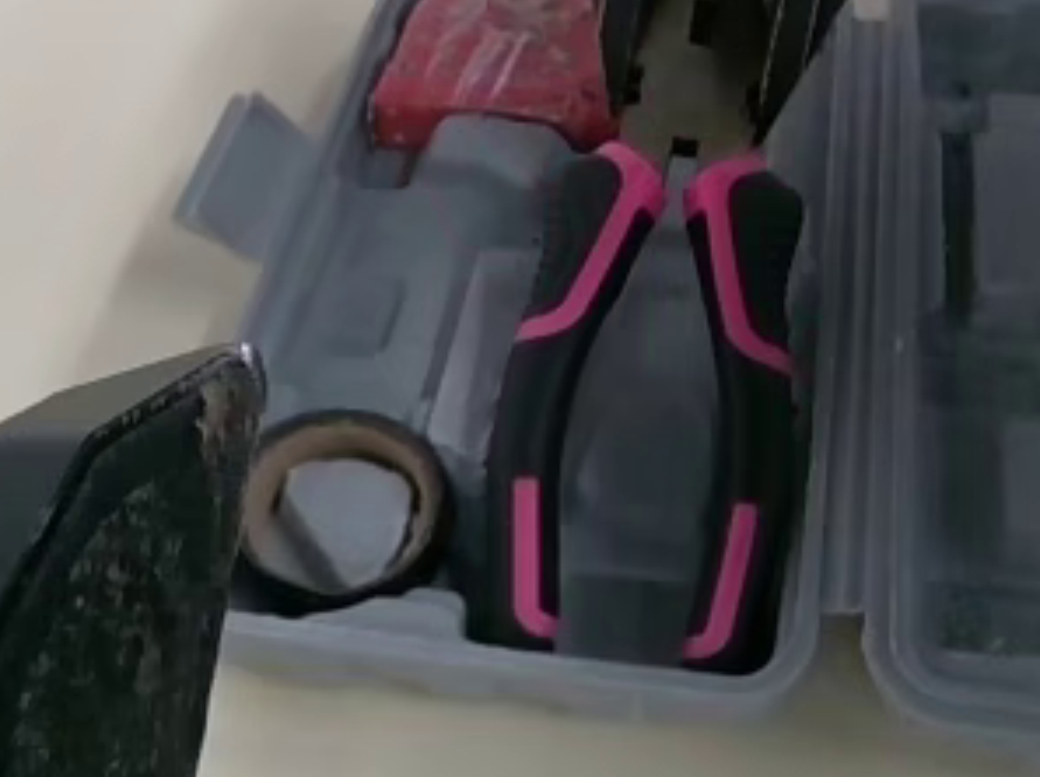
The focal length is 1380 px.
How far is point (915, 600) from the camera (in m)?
0.224
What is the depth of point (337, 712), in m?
0.228
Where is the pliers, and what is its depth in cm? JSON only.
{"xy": [705, 26], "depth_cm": 30.3}
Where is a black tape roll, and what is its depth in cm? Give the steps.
Location: (285, 558)
Edges: (346, 411), (346, 603)
Size in pixels = 603 - 411 = 192 px
Actual size ≈ 3.5 cm
Distance = focal length * actual size / size in pixels = 1380 * 3.5 / 192 = 25.2 cm
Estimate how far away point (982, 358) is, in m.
0.263
